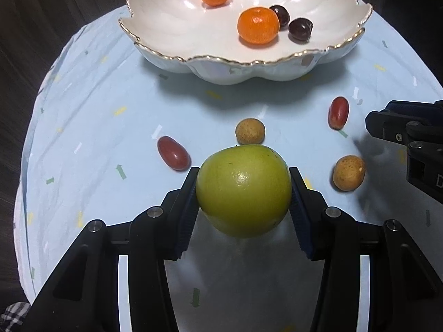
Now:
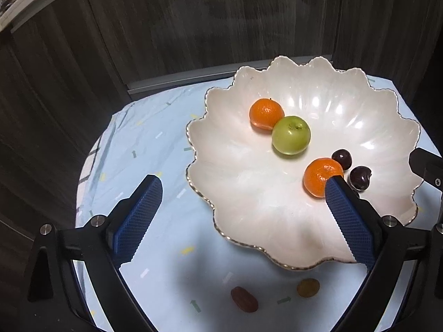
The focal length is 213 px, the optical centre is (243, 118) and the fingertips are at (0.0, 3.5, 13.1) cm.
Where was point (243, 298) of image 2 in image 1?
[171, 151]
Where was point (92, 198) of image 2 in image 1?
[44, 97]
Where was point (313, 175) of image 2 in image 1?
[247, 19]
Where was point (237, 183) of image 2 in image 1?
[174, 42]
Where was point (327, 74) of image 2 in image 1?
out of view
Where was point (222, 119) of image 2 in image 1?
[163, 1]
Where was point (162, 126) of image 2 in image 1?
[114, 28]
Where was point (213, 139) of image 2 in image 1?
[153, 12]
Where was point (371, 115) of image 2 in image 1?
out of view
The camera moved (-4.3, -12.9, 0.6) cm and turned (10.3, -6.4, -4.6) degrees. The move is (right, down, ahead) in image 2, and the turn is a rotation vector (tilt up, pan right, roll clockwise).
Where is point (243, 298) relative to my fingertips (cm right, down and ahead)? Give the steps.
Same point in image 1: (171, 151)
Lens distortion: too large to triangulate
Depth ≈ 15.2 cm
Right of the camera ≈ 0.1 cm
Down from the camera ≈ 17.7 cm
Offset = (right, down, depth) − fingertips = (0.1, 17.7, 15.2) − (0.0, 3.5, 13.1) = (0.1, 14.2, 2.1) cm
Is that point where the fingertips would close? no
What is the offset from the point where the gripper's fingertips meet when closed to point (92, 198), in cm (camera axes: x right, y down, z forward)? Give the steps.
Same point in image 1: (44, 97)
Lens distortion: too large to triangulate
Depth ≈ 23.8 cm
Right of the camera ≈ -22.2 cm
Down from the camera ≈ 11.7 cm
Offset = (right, down, depth) − fingertips = (-22.2, 11.7, 23.8) − (0.0, 3.5, 13.1) = (-22.2, 8.2, 10.7) cm
Is that point where the fingertips would close? no
